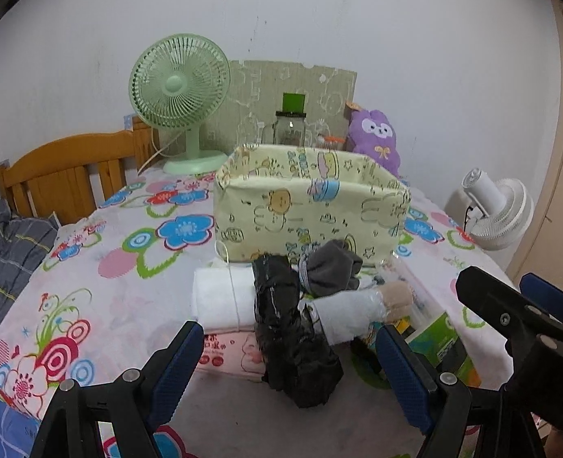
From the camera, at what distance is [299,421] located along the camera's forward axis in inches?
5.00

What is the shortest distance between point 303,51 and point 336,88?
0.474 ft

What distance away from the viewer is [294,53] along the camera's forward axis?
56.8cm

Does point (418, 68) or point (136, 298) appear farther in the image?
point (418, 68)

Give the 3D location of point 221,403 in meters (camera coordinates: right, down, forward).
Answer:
(-0.042, 0.116, 0.135)

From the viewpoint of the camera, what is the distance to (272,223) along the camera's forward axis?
0.780 ft

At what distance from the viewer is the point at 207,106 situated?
17.99 inches

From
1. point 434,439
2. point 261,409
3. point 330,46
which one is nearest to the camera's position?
point 434,439

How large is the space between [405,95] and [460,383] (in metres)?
0.799

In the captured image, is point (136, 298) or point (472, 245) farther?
point (472, 245)

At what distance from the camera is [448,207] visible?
2.663 ft

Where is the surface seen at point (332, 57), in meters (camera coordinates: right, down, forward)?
(0.136, -0.488, 0.573)

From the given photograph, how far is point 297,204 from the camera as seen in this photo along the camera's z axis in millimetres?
229

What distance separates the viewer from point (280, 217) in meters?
0.235

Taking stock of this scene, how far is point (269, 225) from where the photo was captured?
0.239 m

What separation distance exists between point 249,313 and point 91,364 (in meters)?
0.147

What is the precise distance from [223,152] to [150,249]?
41.9 cm

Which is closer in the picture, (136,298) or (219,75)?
(136,298)

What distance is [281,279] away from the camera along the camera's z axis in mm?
155

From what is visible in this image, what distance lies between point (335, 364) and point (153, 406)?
4.58 inches

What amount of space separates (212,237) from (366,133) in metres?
0.486

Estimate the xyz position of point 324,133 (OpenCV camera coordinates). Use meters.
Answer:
(0.123, -0.280, 0.688)

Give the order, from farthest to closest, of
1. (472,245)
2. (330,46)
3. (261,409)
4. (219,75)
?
(330,46)
(219,75)
(472,245)
(261,409)
